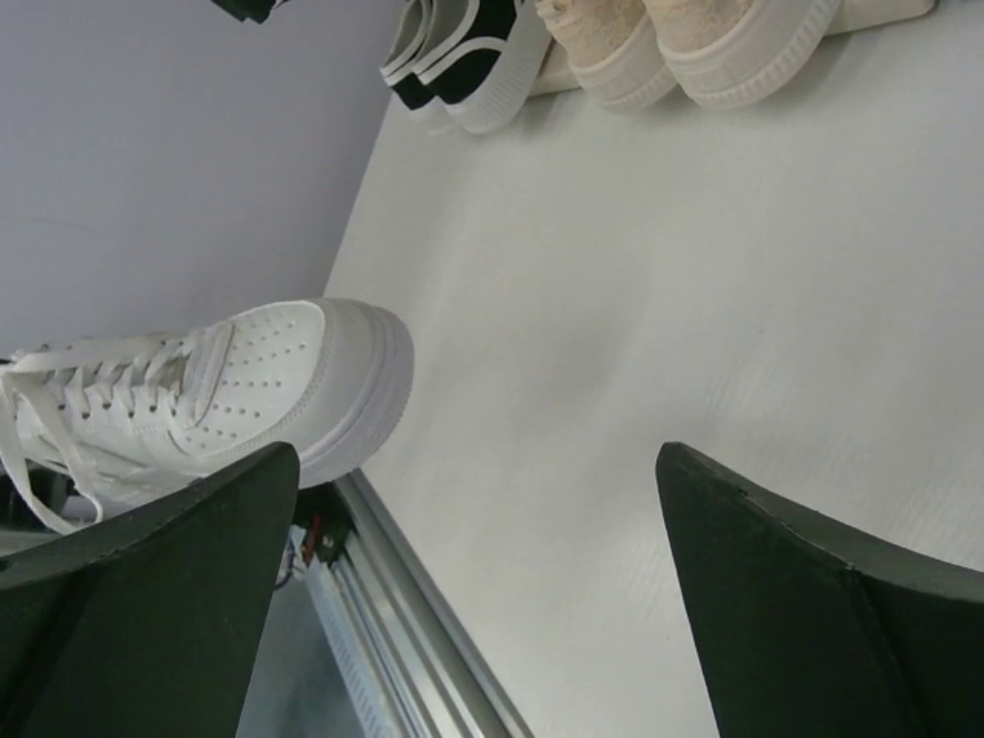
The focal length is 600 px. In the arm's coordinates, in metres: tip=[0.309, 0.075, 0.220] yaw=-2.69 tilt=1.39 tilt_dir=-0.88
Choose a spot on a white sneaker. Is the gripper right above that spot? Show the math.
White sneaker: at (139, 415)
Spot straight below the gripper: (836, 531)
Offset right in the image ~ -0.202 m
Offset up in the image ~ 0.053 m
Image right, in the arm's axes = (cos(yaw), sin(yaw)) = (cos(-2.69), sin(-2.69)) = (-0.900, -0.436)
Image up, in the arm's axes = (-sin(yaw), cos(yaw)) = (0.436, -0.900)
Move = offset right * image right + offset up * image up = -0.202 * (-0.900, -0.436) + 0.053 * (0.436, -0.900) = (0.205, 0.040) m
Target = tip + move = (0.309, 0.075) + (0.205, 0.040) = (0.514, 0.115) m
Length of the move = sqrt(0.205**2 + 0.040**2) = 0.209 m
Lined up (within 0.02 m)? 0.209 >= 0.02, so no
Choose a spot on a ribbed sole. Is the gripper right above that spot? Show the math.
Ribbed sole: at (760, 54)
Spot straight below the gripper: (836, 531)
Offset right in the image ~ 0.037 m, after correcting for the viewing angle (in raw pixels, the point is left of the landing spot)
Offset up in the image ~ 0.216 m
Image right, in the arm's axes = (cos(yaw), sin(yaw)) = (cos(-2.69), sin(-2.69)) = (-0.900, -0.436)
Image up, in the arm's axes = (-sin(yaw), cos(yaw)) = (0.436, -0.900)
Move = offset right * image right + offset up * image up = 0.037 * (-0.900, -0.436) + 0.216 * (0.436, -0.900) = (0.061, -0.211) m
Target = tip + move = (0.309, 0.075) + (0.061, -0.211) = (0.370, -0.136) m
Length of the move = sqrt(0.061**2 + (-0.211)**2) = 0.220 m
Lined up (within 0.02 m)? 0.220 >= 0.02, so no
